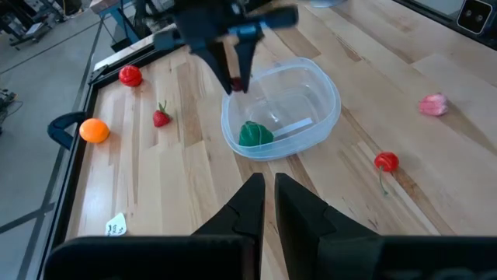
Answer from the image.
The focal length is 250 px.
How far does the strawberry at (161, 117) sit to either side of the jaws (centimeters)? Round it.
With respect to the gripper tips, the lateral displacement of the strawberry at (161, 117) is 19 cm left.

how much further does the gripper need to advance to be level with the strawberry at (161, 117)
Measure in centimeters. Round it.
Only counting the approach direction, the strawberry at (161, 117) is forward of the fingertip plane by 38 cm.

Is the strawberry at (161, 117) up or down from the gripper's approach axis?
For pointing at the strawberry at (161, 117), the required vertical shift in gripper coordinates is down.

